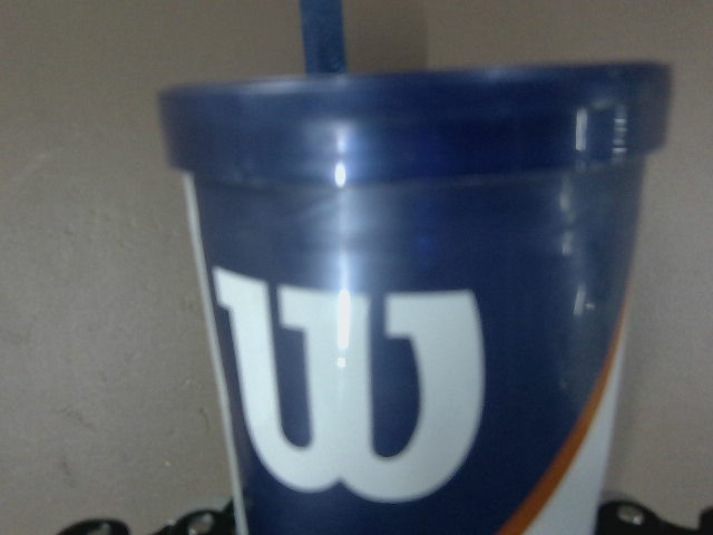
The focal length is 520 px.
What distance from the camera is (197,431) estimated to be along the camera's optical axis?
0.162 meters

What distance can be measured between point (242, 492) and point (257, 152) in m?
0.078

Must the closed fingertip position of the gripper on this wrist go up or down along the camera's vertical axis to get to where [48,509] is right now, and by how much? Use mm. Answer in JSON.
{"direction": "down", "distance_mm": 22}

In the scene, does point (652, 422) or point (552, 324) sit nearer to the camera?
point (552, 324)

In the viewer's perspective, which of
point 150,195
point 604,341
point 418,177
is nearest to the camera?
point 418,177

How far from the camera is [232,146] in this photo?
4.69 inches

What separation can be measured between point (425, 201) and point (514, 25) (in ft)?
0.165

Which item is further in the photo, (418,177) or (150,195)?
(150,195)

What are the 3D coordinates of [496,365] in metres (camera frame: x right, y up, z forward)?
(0.035, -0.024, 0.131)

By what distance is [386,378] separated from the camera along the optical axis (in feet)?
0.364

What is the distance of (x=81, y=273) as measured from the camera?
144 millimetres

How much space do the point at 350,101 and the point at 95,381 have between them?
11.2 centimetres

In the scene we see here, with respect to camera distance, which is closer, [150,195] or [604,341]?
[150,195]

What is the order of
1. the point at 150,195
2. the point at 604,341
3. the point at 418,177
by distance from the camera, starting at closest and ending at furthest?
the point at 418,177, the point at 150,195, the point at 604,341

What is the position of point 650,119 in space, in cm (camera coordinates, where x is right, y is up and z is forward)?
(7.7, 4.0, 13.7)

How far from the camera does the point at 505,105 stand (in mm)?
128

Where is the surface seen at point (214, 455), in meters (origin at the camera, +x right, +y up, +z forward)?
(-0.046, -0.060, 0.166)

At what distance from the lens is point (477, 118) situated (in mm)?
123

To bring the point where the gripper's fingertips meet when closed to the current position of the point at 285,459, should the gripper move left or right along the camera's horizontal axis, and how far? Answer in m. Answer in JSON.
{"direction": "left", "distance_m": 0.029}

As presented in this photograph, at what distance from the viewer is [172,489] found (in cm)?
17.0

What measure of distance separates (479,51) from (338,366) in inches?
3.29

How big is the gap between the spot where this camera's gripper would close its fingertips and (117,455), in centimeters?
8.9

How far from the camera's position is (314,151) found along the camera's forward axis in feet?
0.370

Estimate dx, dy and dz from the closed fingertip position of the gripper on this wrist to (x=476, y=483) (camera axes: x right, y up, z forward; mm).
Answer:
(17, 5, -33)

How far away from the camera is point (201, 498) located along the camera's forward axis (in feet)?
0.561

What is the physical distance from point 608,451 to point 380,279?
110 millimetres

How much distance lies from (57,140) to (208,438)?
0.317 ft
